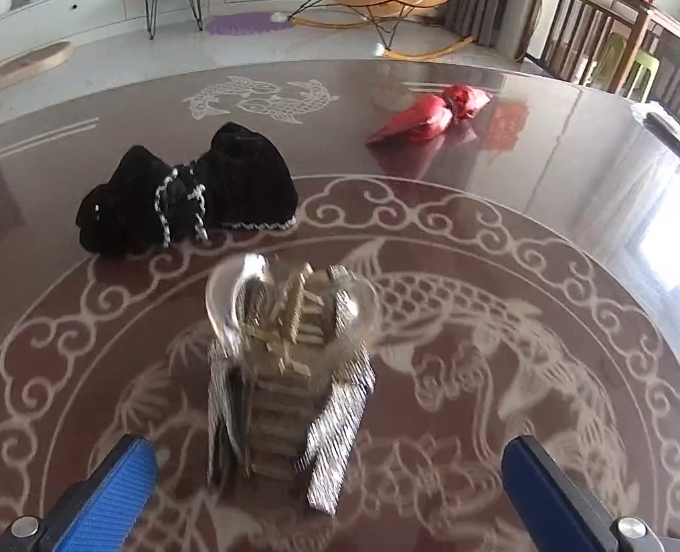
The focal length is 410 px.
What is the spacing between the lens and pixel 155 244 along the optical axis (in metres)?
0.168

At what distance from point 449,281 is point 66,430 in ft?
0.573

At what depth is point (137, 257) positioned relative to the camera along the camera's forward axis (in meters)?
0.177

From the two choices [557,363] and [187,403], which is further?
[557,363]

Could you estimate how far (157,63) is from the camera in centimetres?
156.4

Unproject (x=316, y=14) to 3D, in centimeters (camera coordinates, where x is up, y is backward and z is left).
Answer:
(142.1, -189.5, 10.9)

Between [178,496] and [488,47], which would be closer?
[178,496]

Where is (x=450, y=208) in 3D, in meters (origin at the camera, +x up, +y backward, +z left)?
(0.038, -0.220, -0.061)

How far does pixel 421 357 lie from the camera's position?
15.9 cm

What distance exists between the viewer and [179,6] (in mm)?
1878

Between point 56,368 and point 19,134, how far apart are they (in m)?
0.253

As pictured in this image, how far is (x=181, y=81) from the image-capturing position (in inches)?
12.00

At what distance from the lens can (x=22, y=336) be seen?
0.144m

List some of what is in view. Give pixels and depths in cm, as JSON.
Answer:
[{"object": "rhinestone bow hair clip", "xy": [286, 385], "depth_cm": 10.7}, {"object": "black velvet scrunchie", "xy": [189, 191], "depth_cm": 16.1}]

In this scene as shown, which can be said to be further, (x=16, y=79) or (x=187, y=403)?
(x=16, y=79)

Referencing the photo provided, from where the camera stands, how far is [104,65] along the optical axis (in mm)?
1592

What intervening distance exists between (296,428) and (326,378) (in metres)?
0.017

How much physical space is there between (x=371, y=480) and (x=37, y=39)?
9.344 feet
